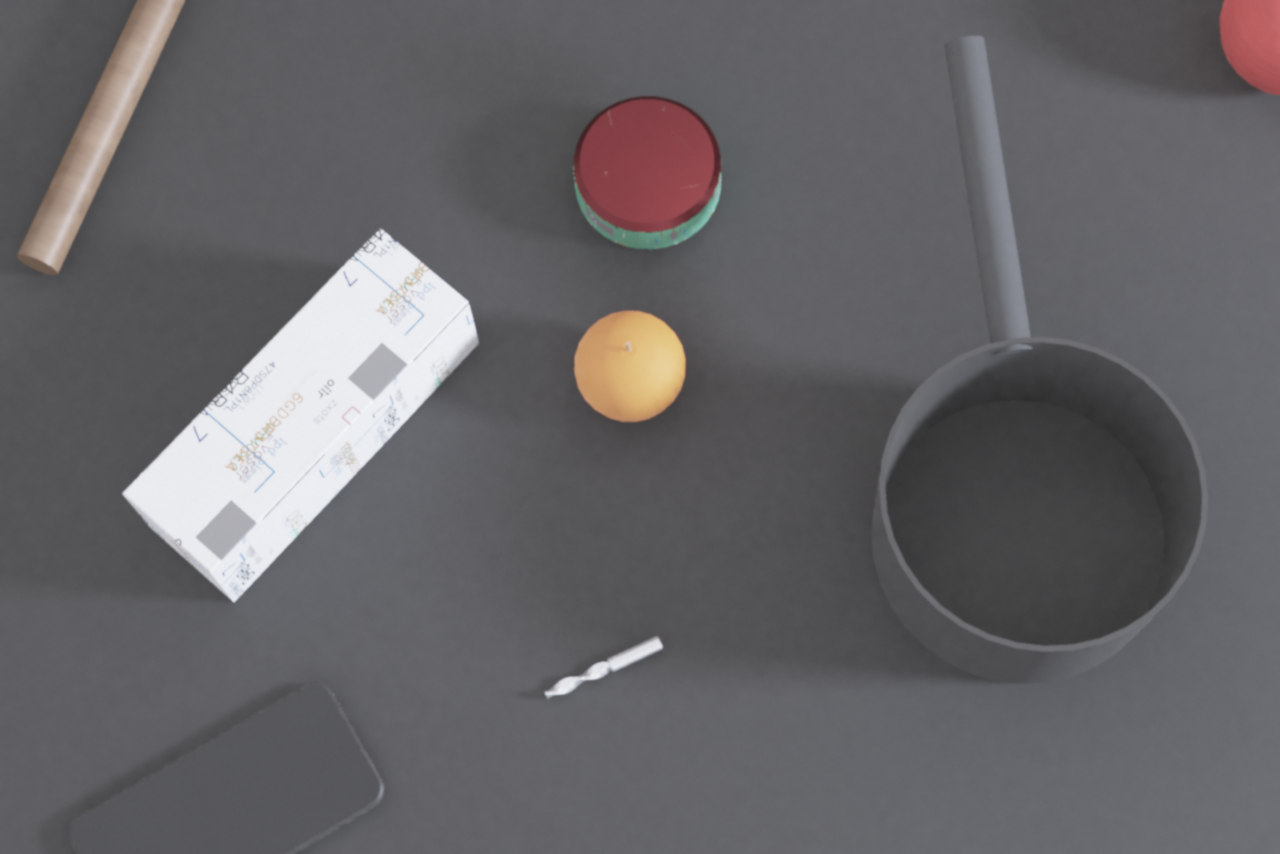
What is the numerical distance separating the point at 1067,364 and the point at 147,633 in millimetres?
526

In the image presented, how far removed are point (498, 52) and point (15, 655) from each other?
449mm

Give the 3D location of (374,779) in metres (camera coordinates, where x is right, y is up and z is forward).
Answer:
(-0.143, -0.190, 1.297)

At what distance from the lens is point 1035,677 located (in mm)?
1296

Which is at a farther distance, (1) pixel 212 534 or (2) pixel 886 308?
(2) pixel 886 308

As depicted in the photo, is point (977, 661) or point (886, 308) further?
point (886, 308)

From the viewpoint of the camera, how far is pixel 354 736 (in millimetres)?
1305

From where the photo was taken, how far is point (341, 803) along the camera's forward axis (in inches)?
50.94

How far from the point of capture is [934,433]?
1.354 m

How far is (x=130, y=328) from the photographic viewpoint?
138.7 cm

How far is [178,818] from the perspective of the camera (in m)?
1.293

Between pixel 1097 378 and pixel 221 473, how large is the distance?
47.4cm

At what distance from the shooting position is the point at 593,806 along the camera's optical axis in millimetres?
1299

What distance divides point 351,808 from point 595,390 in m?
0.262

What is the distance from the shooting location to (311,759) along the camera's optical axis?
130.1 centimetres

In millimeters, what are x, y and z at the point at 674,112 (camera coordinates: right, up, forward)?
(20, 181, 1382)
